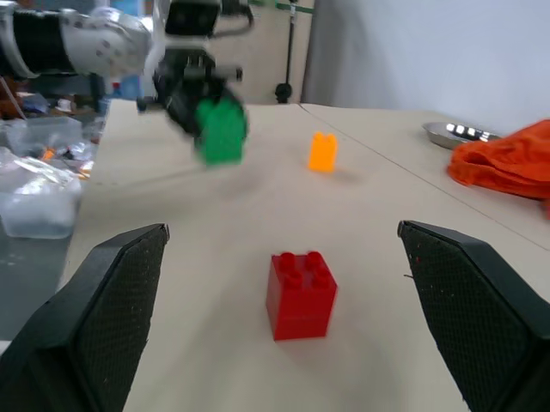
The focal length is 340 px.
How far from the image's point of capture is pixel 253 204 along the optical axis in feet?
1.089

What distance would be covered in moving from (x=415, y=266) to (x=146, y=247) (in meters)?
0.074

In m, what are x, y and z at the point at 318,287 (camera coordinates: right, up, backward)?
(0.026, -0.044, -0.180)

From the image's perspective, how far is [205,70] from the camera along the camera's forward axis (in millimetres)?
289

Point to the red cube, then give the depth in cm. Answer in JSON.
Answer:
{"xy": [300, 294], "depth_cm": 17.7}

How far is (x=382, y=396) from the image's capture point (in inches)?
6.51

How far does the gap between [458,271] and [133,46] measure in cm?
36.2

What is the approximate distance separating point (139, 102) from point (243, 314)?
228 mm

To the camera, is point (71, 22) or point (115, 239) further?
point (71, 22)

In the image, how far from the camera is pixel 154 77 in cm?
30.2

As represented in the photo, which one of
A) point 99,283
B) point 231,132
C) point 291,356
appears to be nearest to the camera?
point 99,283

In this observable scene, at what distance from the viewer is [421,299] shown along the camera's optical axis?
0.301 ft

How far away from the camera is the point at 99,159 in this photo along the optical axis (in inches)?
15.27

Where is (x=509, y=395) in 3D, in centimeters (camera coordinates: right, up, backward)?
(4.4, -3.5, -6.1)

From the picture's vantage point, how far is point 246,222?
0.982 ft

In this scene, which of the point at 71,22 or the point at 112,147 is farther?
the point at 112,147

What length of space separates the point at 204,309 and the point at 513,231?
0.320 meters

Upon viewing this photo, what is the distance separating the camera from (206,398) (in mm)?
157
